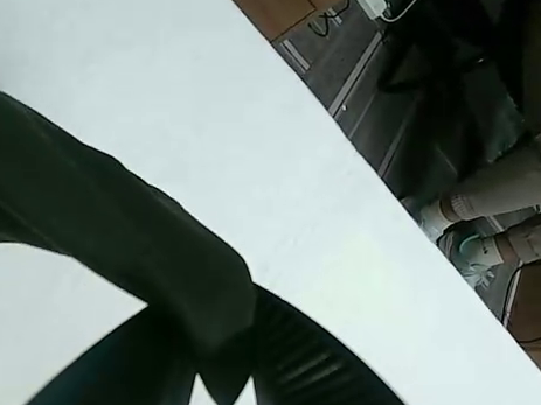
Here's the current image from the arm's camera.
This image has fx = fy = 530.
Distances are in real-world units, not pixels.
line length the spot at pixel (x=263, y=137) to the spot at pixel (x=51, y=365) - 185 millimetres
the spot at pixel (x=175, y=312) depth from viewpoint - 115 millimetres
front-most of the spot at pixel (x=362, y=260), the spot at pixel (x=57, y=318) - the spot at pixel (x=57, y=318)
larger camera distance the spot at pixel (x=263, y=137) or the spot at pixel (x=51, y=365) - the spot at pixel (x=263, y=137)
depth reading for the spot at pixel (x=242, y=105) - 339 millimetres
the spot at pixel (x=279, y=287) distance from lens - 331 millimetres
